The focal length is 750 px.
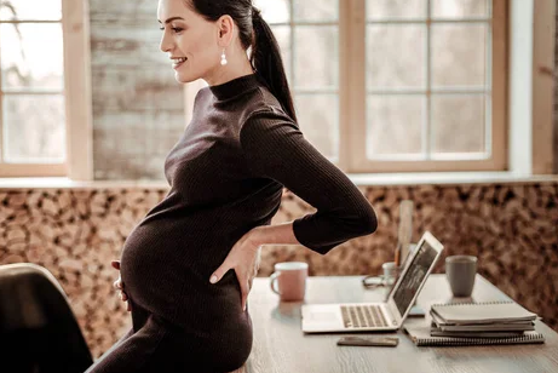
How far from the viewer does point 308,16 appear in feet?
11.9

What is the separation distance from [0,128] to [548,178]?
2.59 meters

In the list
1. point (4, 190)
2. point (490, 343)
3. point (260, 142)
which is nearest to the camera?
point (260, 142)

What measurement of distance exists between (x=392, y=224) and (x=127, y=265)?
193 centimetres

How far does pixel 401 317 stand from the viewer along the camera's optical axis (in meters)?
1.99

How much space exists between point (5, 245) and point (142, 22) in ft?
3.85

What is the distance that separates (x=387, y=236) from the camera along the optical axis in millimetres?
3437

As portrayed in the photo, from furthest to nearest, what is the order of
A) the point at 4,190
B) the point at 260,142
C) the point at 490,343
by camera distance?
the point at 4,190 → the point at 490,343 → the point at 260,142

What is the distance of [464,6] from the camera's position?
3.65 metres

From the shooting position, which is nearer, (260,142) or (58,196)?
(260,142)

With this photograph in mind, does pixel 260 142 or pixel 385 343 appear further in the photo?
pixel 385 343

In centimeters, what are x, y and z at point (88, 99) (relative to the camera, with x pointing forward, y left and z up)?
(340, 86, 39)

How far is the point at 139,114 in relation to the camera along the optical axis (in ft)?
11.2

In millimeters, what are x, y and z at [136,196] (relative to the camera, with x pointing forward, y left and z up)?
(3383, 642, -46)

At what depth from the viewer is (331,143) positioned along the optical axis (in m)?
3.68

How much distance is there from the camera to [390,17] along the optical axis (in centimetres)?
364

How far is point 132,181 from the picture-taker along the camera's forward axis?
3.42m

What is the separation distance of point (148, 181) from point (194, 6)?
1885 mm

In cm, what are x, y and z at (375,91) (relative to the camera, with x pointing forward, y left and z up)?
(365, -47, 46)

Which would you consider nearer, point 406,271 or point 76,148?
point 406,271

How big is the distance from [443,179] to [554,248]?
23.8 inches

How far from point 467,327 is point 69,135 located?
2249 millimetres

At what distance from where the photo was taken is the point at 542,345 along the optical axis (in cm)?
182
